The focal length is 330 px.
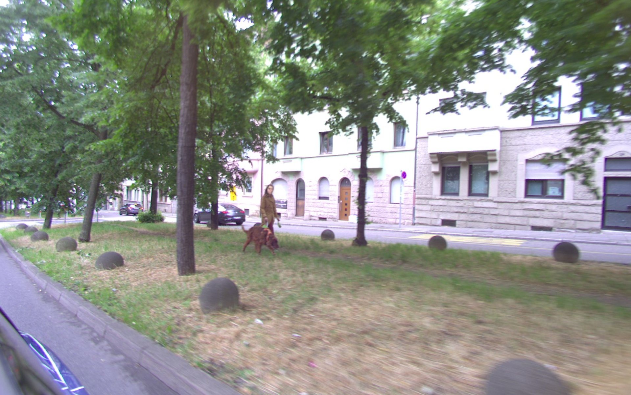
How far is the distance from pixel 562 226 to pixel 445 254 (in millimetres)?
10155

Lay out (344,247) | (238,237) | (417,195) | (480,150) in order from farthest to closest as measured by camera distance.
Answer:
(417,195)
(480,150)
(238,237)
(344,247)

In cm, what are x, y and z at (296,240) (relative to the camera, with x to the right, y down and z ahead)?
(-44, 133, 1020)

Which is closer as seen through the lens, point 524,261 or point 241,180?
point 524,261

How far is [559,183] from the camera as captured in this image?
573 inches

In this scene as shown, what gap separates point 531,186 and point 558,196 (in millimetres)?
1128

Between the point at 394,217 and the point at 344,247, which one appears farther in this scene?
the point at 394,217

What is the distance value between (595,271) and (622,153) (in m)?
10.8

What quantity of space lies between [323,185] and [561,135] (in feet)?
45.4

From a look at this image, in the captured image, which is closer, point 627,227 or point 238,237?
point 238,237

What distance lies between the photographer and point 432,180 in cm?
1788

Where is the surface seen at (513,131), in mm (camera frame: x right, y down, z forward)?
(9543, -2965, 15411)

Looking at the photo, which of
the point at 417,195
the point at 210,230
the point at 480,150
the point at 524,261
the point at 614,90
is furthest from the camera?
the point at 417,195

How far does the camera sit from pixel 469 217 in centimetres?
1662

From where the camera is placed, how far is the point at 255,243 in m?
8.97

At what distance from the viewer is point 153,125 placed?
832 centimetres

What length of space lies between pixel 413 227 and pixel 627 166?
891cm

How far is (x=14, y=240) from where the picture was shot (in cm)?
1194

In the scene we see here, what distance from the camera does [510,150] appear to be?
610 inches

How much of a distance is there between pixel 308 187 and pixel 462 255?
17627 millimetres

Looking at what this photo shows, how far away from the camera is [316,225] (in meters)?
20.7

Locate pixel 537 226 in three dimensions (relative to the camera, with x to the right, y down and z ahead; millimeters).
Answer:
(10365, 1356, 14984)

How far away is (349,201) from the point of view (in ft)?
72.3
